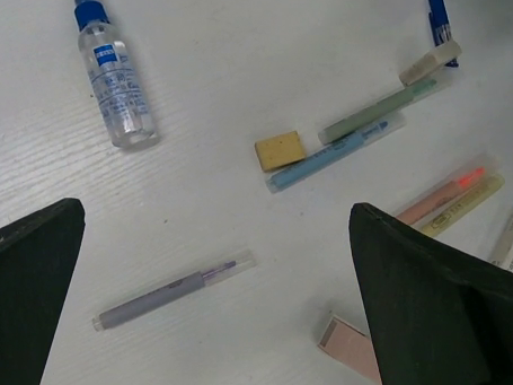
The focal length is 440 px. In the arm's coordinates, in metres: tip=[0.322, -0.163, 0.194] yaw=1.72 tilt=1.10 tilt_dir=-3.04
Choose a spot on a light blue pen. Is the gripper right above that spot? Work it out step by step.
Light blue pen: pixel (283, 180)
Going straight down, the gripper lands at: (201, 233)
Error right in the picture ≈ 0.060 m
Error up in the picture ≈ 0.040 m
Picture right, in the arm's axes = (cos(yaw), sin(yaw)) = (cos(1.72), sin(1.72)) = (-0.149, 0.989)
Picture up, in the arm's axes = (-sin(yaw), cos(yaw)) = (-0.989, -0.149)
Move = error right × picture right + error up × picture up = 0.060 × (-0.149, 0.989) + 0.040 × (-0.989, -0.149) = (-0.049, 0.053) m
Goal = tip + move = (0.322, -0.163) + (-0.049, 0.053) = (0.273, -0.110) m
Distance to move = √((-0.049)² + 0.053²) = 0.072 m
Lined up (within 0.02 m)? 0.072 ≥ 0.02, so no
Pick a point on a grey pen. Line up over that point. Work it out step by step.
Grey pen: pixel (187, 285)
Going straight down, the gripper lands at: (201, 233)
Error right in the picture ≈ -0.008 m
Error up in the picture ≈ -0.036 m
Picture right, in the arm's axes = (cos(yaw), sin(yaw)) = (cos(1.72), sin(1.72)) = (-0.149, 0.989)
Picture up, in the arm's axes = (-sin(yaw), cos(yaw)) = (-0.989, -0.149)
Move = error right × picture right + error up × picture up = -0.008 × (-0.149, 0.989) + (-0.036) × (-0.989, -0.149) = (0.037, -0.003) m
Goal = tip + move = (0.322, -0.163) + (0.037, -0.003) = (0.359, -0.166) m
Distance to move = √(0.037² + (-0.003)²) = 0.037 m
Lined up already (within 0.02 m)? 0.037 ≥ 0.02, so no
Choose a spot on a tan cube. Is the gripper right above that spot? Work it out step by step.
Tan cube: pixel (277, 151)
Going straight down, the gripper lands at: (201, 233)
Error right in the picture ≈ 0.054 m
Error up in the picture ≈ 0.060 m
Picture right, in the arm's axes = (cos(yaw), sin(yaw)) = (cos(1.72), sin(1.72)) = (-0.149, 0.989)
Picture up, in the arm's axes = (-sin(yaw), cos(yaw)) = (-0.989, -0.149)
Move = error right × picture right + error up × picture up = 0.054 × (-0.149, 0.989) + 0.060 × (-0.989, -0.149) = (-0.067, 0.044) m
Goal = tip + move = (0.322, -0.163) + (-0.067, 0.044) = (0.255, -0.119) m
Distance to move = √((-0.067)² + 0.044²) = 0.080 m
Lined up (within 0.02 m)? 0.080 ≥ 0.02, so no
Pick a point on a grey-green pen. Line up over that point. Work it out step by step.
Grey-green pen: pixel (398, 101)
Going straight down, the gripper lands at: (201, 233)
Error right in the picture ≈ 0.151 m
Error up in the picture ≈ 0.103 m
Picture right, in the arm's axes = (cos(yaw), sin(yaw)) = (cos(1.72), sin(1.72)) = (-0.149, 0.989)
Picture up, in the arm's axes = (-sin(yaw), cos(yaw)) = (-0.989, -0.149)
Move = error right × picture right + error up × picture up = 0.151 × (-0.149, 0.989) + 0.103 × (-0.989, -0.149) = (-0.124, 0.134) m
Goal = tip + move = (0.322, -0.163) + (-0.124, 0.134) = (0.198, -0.029) m
Distance to move = √((-0.124)² + 0.134²) = 0.183 m
Lined up already (within 0.02 m)? 0.183 ≥ 0.02, so no
